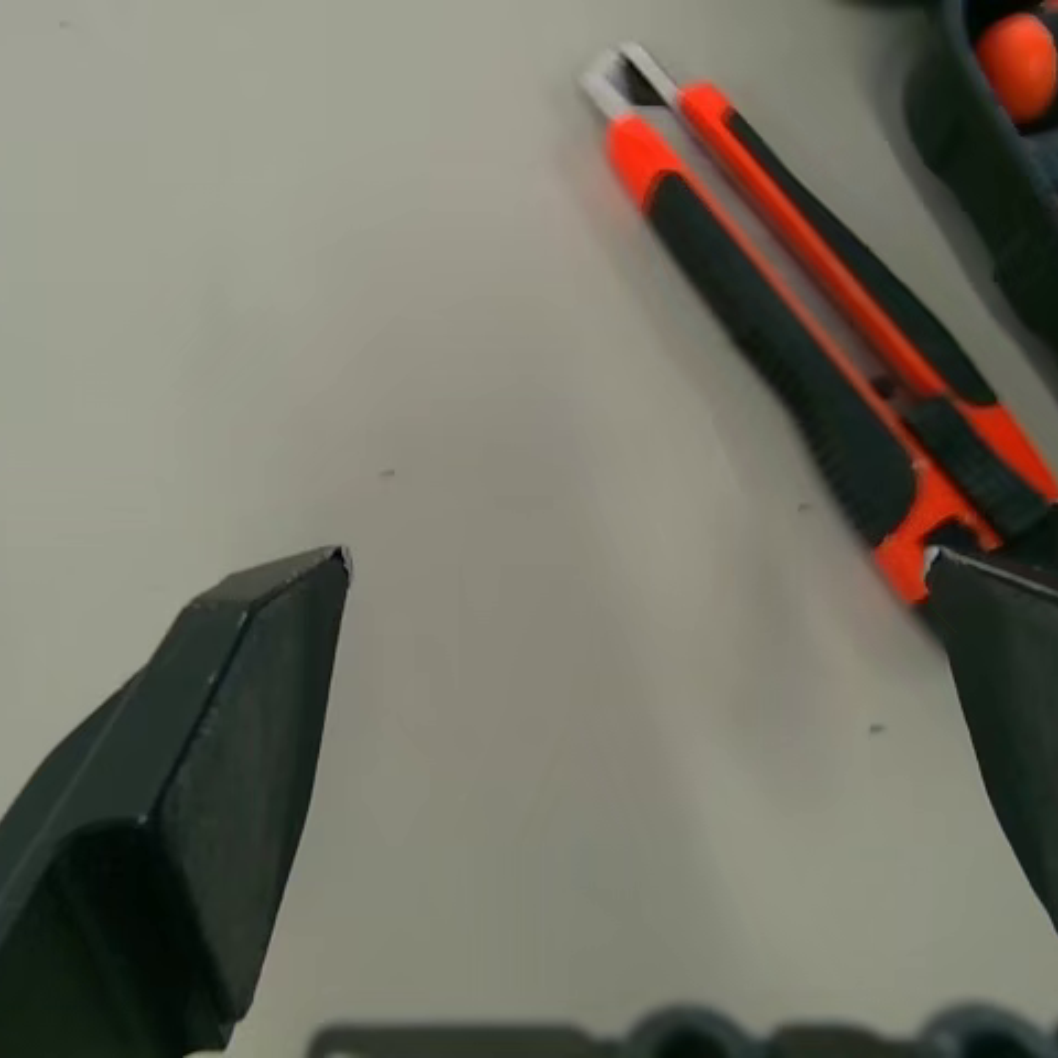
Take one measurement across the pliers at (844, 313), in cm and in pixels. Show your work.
Actual size ≈ 3.5 cm
Edges: (760, 370), (896, 279)
Size in pixels = √((896 − 760)² + (370 − 279)²) = 164 px
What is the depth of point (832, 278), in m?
0.180
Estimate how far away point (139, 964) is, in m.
0.062
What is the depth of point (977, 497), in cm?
16.1
